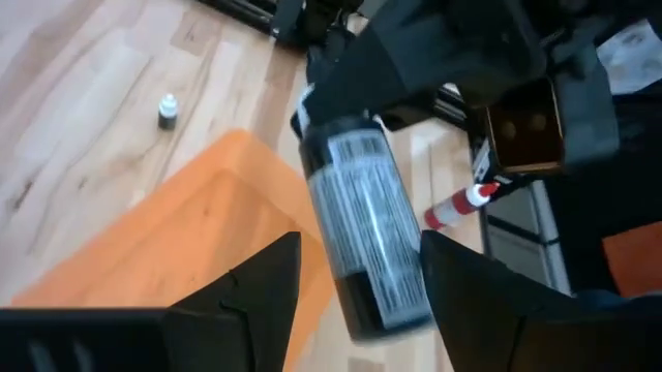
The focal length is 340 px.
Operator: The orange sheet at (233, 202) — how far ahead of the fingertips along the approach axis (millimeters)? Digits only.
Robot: 263
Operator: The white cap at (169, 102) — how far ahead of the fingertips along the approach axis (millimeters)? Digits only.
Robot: 275
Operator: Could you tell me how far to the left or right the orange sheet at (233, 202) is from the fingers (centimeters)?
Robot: 12.7 left
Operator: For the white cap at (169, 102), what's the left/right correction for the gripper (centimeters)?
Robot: 19.0 left
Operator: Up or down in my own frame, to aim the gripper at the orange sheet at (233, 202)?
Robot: down
